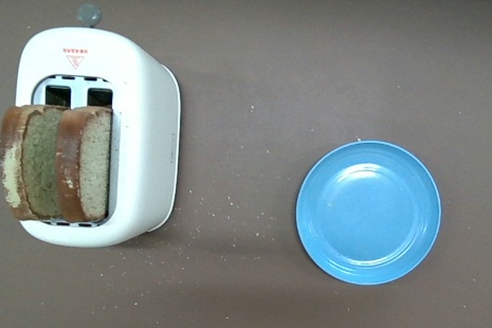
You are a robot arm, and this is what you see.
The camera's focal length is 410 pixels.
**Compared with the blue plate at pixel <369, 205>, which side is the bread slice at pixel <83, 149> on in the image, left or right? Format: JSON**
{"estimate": "left"}

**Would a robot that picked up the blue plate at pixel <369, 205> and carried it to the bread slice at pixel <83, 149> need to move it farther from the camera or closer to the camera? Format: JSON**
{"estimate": "closer"}

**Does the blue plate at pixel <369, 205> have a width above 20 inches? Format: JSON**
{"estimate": false}

